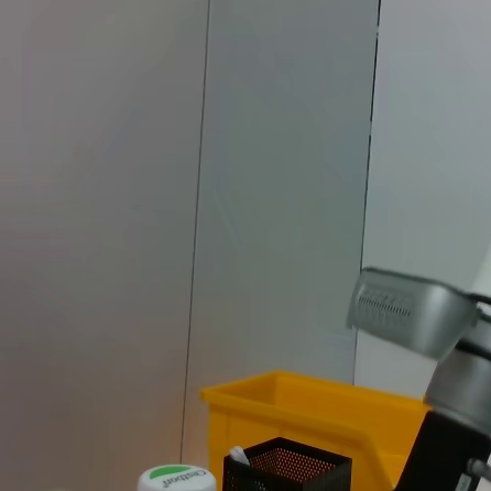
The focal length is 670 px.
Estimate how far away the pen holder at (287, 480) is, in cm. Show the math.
Real size ≈ 9.9 cm
Edge pixels: (222, 472), (351, 472)
Apparent size = 351 - 222 = 129 px
Distance = focal length * real size / apparent size = 670 * 9.9 / 129 = 51.4 cm
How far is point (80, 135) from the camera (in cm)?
58.2
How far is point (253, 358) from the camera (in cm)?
82.5
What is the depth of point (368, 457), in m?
0.567
